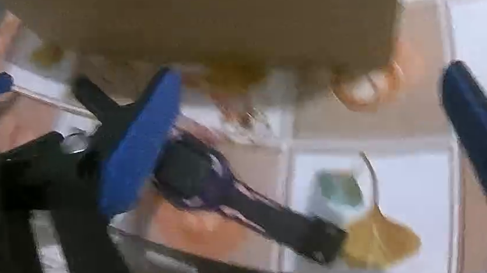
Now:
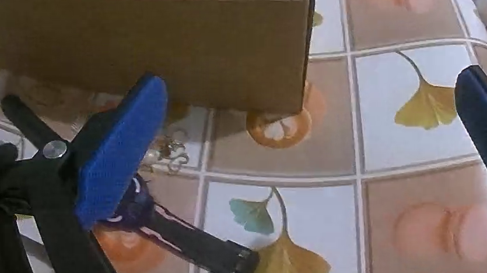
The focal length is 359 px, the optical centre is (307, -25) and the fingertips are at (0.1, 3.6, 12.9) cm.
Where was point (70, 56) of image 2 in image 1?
[137, 33]
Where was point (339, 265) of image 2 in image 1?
[430, 239]
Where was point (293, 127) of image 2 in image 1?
[383, 85]
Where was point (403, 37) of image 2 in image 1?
out of view
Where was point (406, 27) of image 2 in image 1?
out of view
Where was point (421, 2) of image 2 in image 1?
out of view
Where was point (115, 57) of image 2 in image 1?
[185, 25]
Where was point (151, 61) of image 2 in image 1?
[222, 26]
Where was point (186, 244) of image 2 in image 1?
[268, 223]
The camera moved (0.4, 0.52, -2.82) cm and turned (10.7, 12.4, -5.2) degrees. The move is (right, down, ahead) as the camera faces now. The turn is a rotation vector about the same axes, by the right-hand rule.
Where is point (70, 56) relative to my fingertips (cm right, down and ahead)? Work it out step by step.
Same point in image 1: (137, 33)
Lens distortion: too large to triangulate
Depth by eye ≈ 19.8 cm
Right of the camera ≈ -15.9 cm
Down from the camera ≈ 5.5 cm
Offset = (right, down, depth) - fingertips = (-15.9, 5.5, 19.8) - (0.1, 3.6, 12.9) = (-16.0, 1.9, 6.9) cm
Between the fingers? no
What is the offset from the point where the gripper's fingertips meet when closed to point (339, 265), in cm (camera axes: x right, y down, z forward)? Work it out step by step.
Same point in image 1: (430, 239)
Lens distortion: significant, but it mostly cancels in the depth
Without the rotation = (430, 239) rotated by (-10.7, -12.4, 5.2) degrees = (332, 352)
Shift in y = 352 - 265 = 87 px
Pixels from centre = 352 - (-25) = 377 px
Depth = (focal length × move down - pixels from centre × move ahead) / shift = (359 × 0.52 - 377 × (-2.82)) / 87 = (186.68 - (-1063.14)) / 87 = 1249.82 / 87 = 14.4 cm
Right of the camera ≈ 1.7 cm
Down from the camera ≈ 15.5 cm
Offset = (right, down, depth) - fingertips = (1.7, 15.5, 14.4) - (0.1, 3.6, 12.9) = (1.6, 11.9, 1.5) cm
Between the fingers? no
